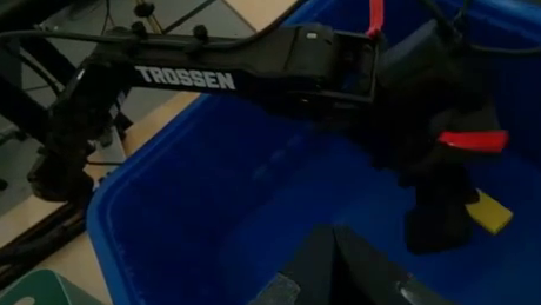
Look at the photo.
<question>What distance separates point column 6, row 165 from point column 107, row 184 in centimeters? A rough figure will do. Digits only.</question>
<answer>228</answer>
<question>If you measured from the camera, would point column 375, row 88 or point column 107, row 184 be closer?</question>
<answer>point column 375, row 88</answer>
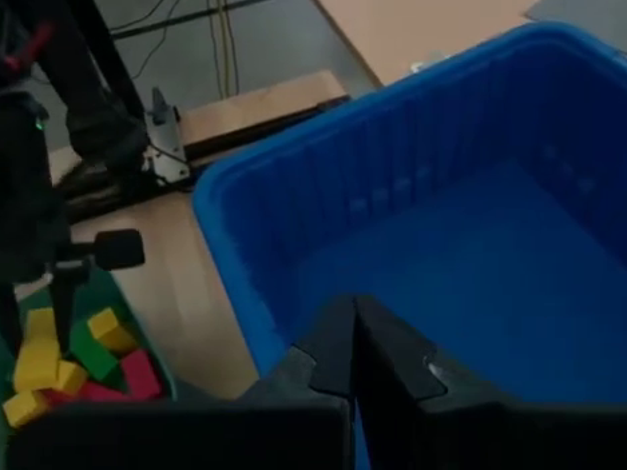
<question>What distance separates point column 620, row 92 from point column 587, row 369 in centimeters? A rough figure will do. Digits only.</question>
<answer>28</answer>
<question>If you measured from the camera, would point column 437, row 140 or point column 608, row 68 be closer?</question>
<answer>point column 608, row 68</answer>
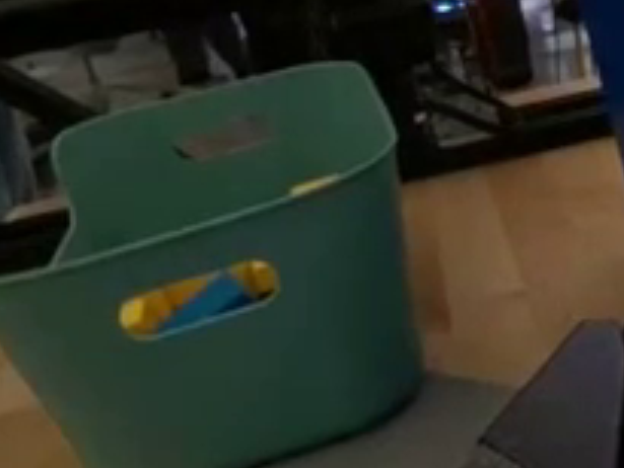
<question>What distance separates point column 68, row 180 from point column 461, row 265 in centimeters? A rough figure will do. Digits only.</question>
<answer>23</answer>
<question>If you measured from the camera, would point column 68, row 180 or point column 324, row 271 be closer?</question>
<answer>point column 324, row 271</answer>
